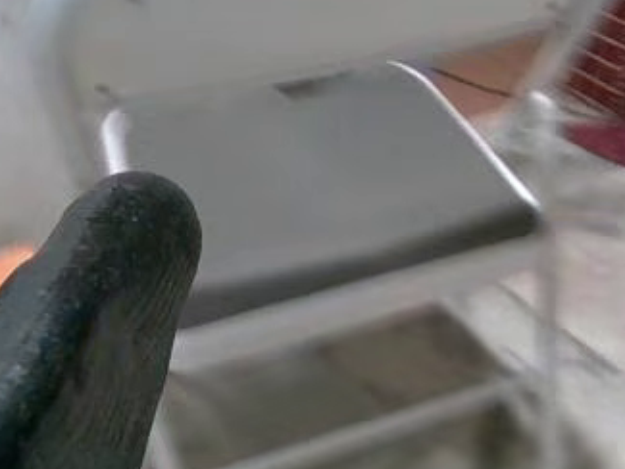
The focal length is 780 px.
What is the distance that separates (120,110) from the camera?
21.58 inches

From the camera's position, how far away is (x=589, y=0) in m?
0.59

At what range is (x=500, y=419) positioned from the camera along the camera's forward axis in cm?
102.6

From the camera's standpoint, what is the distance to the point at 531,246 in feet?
2.36

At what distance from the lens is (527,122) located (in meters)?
0.74

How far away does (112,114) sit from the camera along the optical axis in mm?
560

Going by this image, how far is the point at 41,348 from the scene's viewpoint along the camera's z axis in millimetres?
65

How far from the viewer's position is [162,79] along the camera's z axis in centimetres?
52.7

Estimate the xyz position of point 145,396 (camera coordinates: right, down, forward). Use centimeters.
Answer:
(-1.8, 1.8, 8.7)

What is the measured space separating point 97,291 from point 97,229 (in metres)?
0.01

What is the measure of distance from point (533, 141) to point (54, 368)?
0.72 meters

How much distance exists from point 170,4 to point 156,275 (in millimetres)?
406

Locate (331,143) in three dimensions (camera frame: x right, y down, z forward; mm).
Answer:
(21, -100, 833)

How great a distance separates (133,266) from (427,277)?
2.041 ft

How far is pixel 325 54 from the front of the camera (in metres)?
0.56

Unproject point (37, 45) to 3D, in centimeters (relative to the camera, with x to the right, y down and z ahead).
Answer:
(-16.2, -11.3, 46.1)

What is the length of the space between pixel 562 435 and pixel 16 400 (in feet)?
3.38
